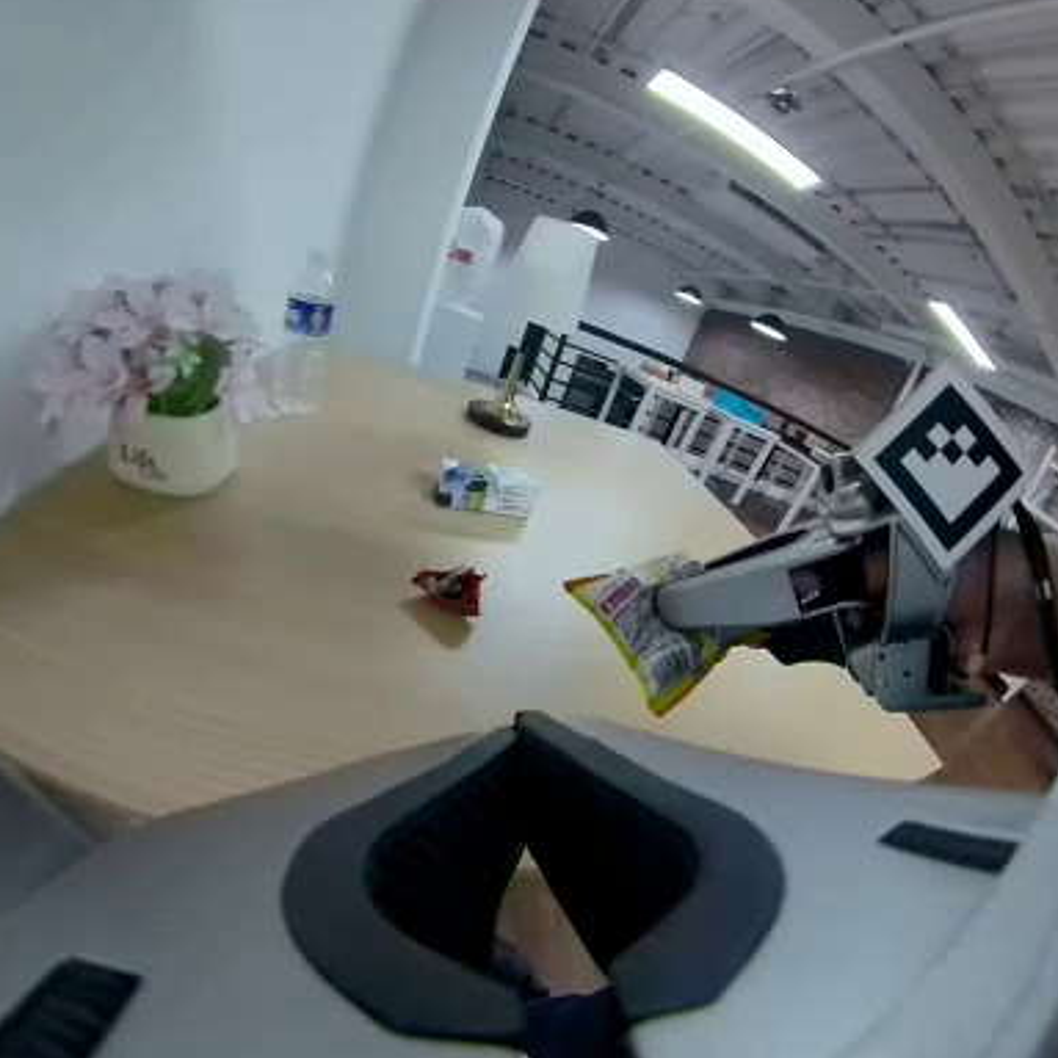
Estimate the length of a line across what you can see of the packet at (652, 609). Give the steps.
True span ≈ 7.3 cm
Opposite edges: (619, 569), (705, 674)
Apparent span = √((705 - 619)² + (674 - 569)²) = 136 px
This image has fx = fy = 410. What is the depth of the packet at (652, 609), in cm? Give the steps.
Distance from the camera = focal length × true span / apparent span = 410 × 7.3 / 136 = 22.0 cm
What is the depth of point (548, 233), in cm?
61.1
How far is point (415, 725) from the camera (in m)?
0.237
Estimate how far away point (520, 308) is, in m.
0.650
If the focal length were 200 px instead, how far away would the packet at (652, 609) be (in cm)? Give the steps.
Distance from the camera = focal length × true span / apparent span = 200 × 7.3 / 136 = 10.7 cm
